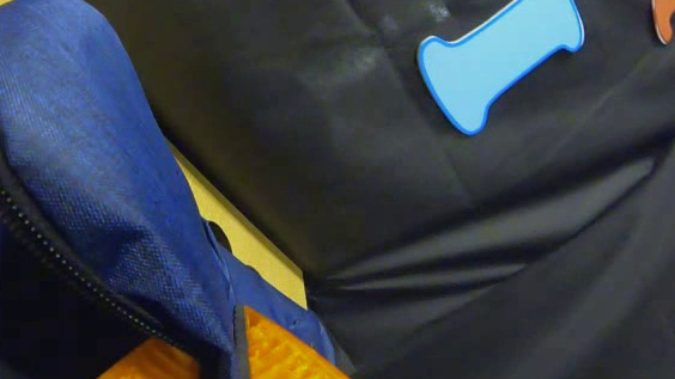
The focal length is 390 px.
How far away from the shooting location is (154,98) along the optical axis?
442mm

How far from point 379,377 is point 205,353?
0.771 m

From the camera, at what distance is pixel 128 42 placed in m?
0.392

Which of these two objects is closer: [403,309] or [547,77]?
[547,77]

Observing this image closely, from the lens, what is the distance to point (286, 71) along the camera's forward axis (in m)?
0.444

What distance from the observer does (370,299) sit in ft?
2.330

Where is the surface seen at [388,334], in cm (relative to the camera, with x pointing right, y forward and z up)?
(12.4, 76.7, -34.5)

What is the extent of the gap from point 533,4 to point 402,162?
1.064 ft

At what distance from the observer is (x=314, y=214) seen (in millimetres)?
571

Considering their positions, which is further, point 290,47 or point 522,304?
point 522,304

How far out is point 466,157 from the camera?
1.808 ft

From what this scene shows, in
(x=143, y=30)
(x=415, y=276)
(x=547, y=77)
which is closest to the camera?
(x=143, y=30)

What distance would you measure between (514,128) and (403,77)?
0.681 feet

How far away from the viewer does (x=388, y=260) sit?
2.121 feet

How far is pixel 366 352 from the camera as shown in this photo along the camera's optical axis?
30.69 inches

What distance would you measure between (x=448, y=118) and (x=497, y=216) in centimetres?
24.1

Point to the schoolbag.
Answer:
(64, 138)

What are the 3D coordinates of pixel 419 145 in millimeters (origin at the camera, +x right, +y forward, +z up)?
(116, 527, 66)
